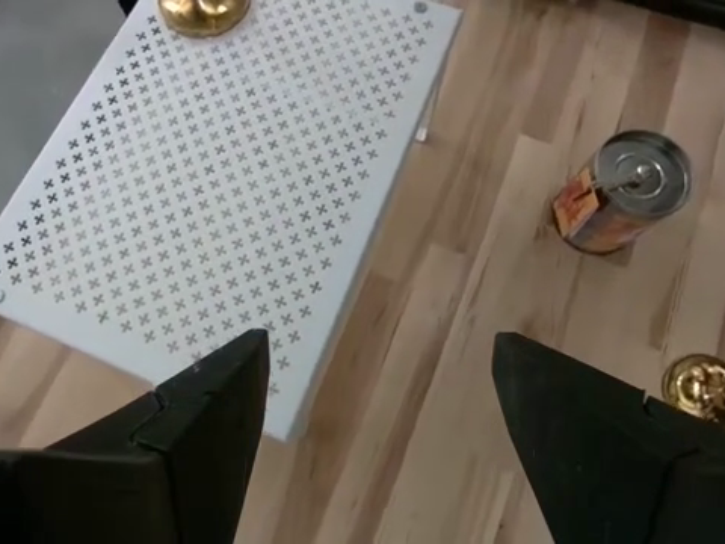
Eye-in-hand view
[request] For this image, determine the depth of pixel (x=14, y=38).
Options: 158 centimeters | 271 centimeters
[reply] 158 centimeters
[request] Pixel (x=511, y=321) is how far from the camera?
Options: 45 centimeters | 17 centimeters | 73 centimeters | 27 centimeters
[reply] 45 centimeters
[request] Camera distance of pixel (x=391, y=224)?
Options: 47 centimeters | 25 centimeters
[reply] 47 centimeters
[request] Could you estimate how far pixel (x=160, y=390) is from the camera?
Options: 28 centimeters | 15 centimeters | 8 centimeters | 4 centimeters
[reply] 8 centimeters
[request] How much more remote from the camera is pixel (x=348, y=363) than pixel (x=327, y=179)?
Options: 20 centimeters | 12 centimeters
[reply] 12 centimeters
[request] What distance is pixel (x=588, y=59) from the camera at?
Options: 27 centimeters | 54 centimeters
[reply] 54 centimeters
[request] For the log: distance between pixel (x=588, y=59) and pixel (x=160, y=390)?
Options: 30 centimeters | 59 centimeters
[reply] 59 centimeters
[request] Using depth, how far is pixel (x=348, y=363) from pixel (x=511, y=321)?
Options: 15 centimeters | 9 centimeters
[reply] 15 centimeters
